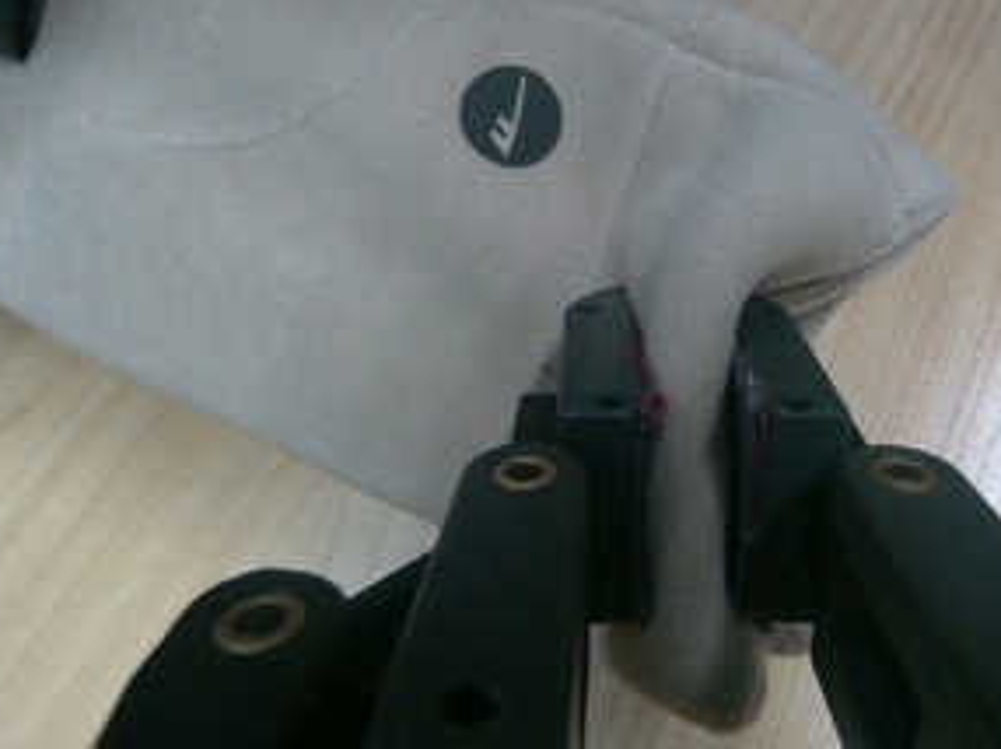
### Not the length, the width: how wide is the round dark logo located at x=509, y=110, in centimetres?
1.7 centimetres

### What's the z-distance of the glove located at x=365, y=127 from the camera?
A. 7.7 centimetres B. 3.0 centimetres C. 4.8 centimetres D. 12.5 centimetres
D

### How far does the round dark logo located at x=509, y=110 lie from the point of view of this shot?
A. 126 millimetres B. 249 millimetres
A

